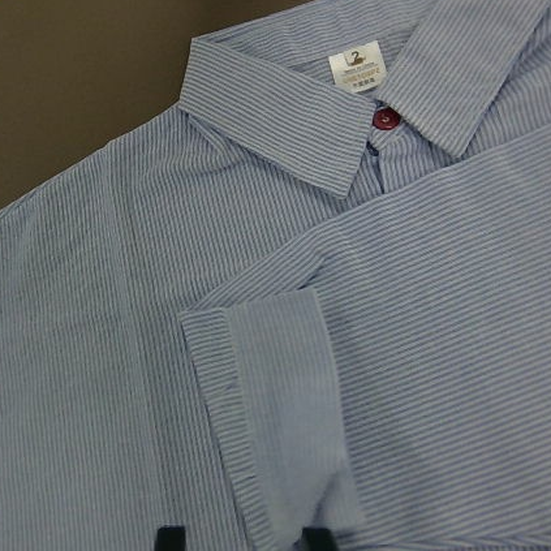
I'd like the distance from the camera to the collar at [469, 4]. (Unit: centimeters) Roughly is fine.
29 cm
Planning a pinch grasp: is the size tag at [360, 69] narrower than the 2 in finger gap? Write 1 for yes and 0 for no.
1
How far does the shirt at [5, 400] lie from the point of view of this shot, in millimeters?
316 mm
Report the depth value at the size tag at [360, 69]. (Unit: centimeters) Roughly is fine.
31 cm
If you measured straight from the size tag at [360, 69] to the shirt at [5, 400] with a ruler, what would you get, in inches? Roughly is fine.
10 in
